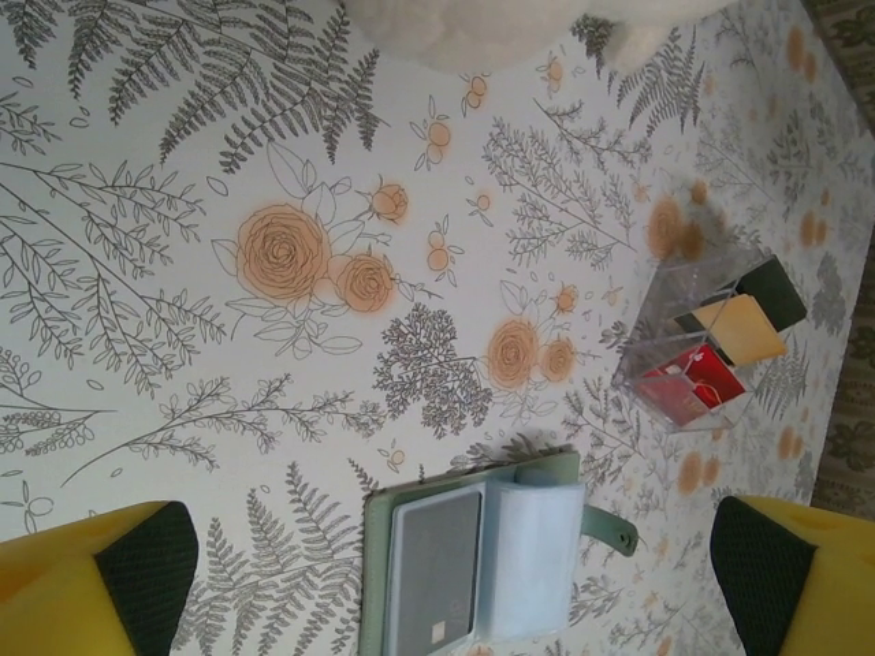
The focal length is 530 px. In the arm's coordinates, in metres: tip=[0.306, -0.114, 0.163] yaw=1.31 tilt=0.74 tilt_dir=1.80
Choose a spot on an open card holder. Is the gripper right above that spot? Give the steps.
Open card holder: pixel (536, 540)
Where the gripper would land: (211, 383)
Offset right in the picture: about 0.155 m
Offset up in the picture: about -0.109 m
Picture right, in the arm's axes = (cos(yaw), sin(yaw)) = (cos(1.31), sin(1.31)) = (0.258, 0.966)
Picture up, in the arm's axes = (-sin(yaw), cos(yaw)) = (-0.966, 0.258)
Move = offset right * picture right + offset up * picture up = 0.155 * (0.258, 0.966) + (-0.109) * (-0.966, 0.258) = (0.145, 0.122) m
New position = tip + move = (0.306, -0.114) + (0.145, 0.122) = (0.451, 0.008) m
Length of the move = sqrt(0.145^2 + 0.122^2) = 0.189 m
Lined up (within 0.02 m)? 0.189 >= 0.02, so no
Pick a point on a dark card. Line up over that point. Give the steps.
Dark card: pixel (435, 566)
Where the gripper would land: (211, 383)
Offset right in the picture: about 0.103 m
Offset up in the picture: about -0.115 m
Picture right, in the arm's axes = (cos(yaw), sin(yaw)) = (cos(1.31), sin(1.31)) = (0.258, 0.966)
Picture up, in the arm's axes = (-sin(yaw), cos(yaw)) = (-0.966, 0.258)
Move = offset right * picture right + offset up * picture up = 0.103 * (0.258, 0.966) + (-0.115) * (-0.966, 0.258) = (0.138, 0.070) m
New position = tip + move = (0.306, -0.114) + (0.138, 0.070) = (0.444, -0.044) m
Length of the move = sqrt(0.138^2 + 0.070^2) = 0.155 m
Lined up already (within 0.02 m)? 0.155 >= 0.02, so no
